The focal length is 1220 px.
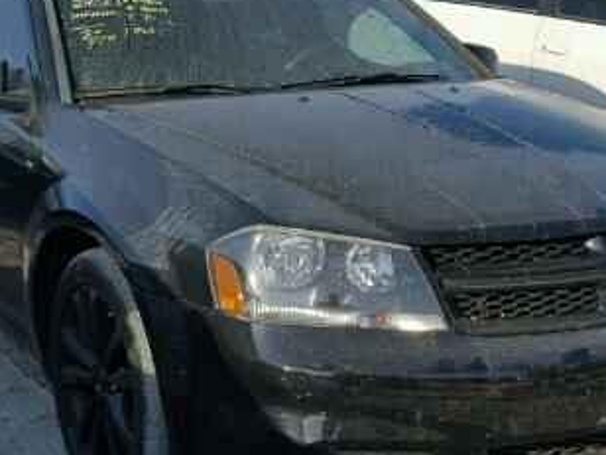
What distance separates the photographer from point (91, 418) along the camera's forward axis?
135 inches

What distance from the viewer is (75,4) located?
3895 mm

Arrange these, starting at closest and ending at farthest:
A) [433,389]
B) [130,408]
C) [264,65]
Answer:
[433,389]
[130,408]
[264,65]

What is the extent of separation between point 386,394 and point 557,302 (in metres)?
0.47

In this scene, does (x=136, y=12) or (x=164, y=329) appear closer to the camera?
(x=164, y=329)

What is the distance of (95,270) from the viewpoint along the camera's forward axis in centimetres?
325

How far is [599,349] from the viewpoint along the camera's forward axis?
2.78m

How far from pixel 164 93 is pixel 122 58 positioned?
20 centimetres

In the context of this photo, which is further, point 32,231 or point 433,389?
point 32,231

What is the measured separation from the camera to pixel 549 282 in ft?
9.22

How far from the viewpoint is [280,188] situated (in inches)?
117

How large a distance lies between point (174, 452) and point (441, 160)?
101 cm

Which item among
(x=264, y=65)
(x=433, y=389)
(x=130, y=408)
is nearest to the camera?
(x=433, y=389)

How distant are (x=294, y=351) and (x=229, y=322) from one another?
0.18 metres

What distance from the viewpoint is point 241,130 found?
3341mm

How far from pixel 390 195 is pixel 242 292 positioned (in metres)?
0.44

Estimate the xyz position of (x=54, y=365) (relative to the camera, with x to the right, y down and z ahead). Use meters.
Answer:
(-0.74, 0.41, 3.61)

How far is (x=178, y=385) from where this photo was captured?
2.95 meters

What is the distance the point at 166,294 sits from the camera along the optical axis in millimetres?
2963

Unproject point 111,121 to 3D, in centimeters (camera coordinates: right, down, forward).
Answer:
(-54, -30, 345)

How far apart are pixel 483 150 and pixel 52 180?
48.1 inches

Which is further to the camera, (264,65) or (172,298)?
(264,65)

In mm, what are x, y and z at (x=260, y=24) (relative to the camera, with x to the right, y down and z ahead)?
(-141, -674, 4037)
